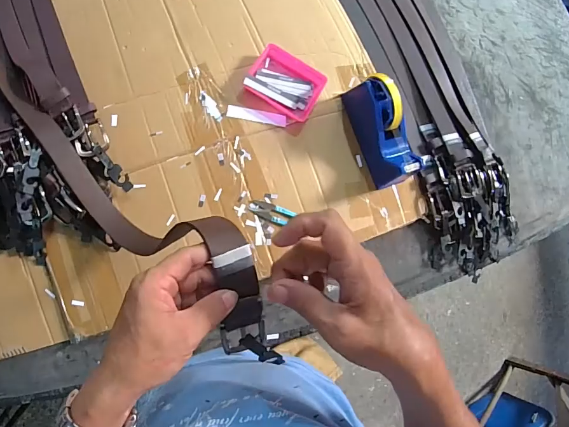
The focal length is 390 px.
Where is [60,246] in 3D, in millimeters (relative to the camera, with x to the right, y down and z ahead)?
(-307, 43, 477)

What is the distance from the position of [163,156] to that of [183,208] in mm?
80

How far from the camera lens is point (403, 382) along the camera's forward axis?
0.887ft

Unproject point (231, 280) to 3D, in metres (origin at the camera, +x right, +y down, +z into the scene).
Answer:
(-0.043, 0.055, 0.318)

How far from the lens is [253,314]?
34.7cm

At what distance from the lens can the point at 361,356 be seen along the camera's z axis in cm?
25.9

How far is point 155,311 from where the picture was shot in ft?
0.852

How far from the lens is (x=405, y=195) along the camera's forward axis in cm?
61.3

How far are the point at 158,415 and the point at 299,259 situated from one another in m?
0.209

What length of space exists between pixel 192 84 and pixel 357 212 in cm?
30.8

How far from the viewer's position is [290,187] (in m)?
0.566

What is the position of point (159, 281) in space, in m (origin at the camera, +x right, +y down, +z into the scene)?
(-0.090, 0.049, 0.272)

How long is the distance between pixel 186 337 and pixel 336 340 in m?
0.106

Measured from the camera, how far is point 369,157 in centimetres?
58.7

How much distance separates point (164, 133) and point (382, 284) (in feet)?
1.287

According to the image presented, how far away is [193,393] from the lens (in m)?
0.342

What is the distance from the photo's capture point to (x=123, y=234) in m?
0.478

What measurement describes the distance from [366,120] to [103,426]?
51.7 cm
